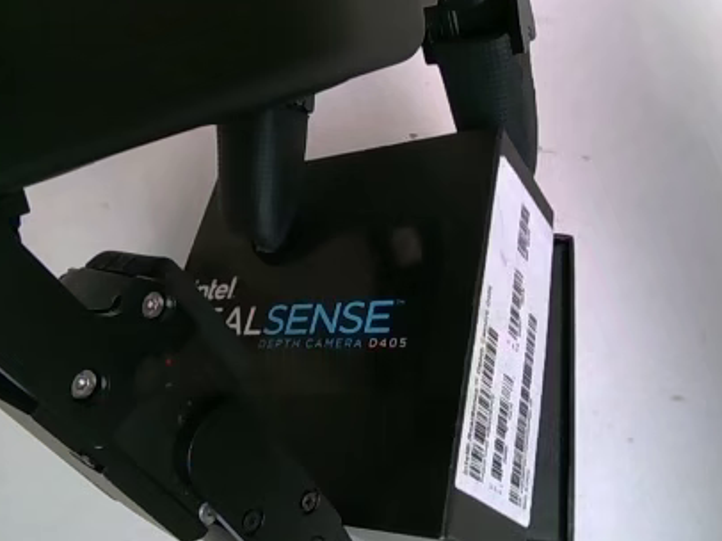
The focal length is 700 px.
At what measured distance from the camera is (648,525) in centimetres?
22.8

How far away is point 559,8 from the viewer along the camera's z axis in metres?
0.272

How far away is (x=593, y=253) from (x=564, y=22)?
0.096 metres

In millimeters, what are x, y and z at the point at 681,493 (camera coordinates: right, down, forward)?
(103, 71, 230)

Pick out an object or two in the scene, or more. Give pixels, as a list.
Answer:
- lid (383, 371)

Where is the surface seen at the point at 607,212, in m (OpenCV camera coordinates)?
(0.089, -0.021, 0.252)

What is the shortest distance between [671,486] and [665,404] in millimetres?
26

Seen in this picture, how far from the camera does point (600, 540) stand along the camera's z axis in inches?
8.92

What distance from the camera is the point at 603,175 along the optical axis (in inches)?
10.03

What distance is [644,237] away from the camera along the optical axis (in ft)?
0.820

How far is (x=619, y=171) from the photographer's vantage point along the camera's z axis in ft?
0.838

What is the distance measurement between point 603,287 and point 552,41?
0.326 ft

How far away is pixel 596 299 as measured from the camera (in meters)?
0.244

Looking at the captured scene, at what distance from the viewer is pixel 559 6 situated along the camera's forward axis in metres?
0.273
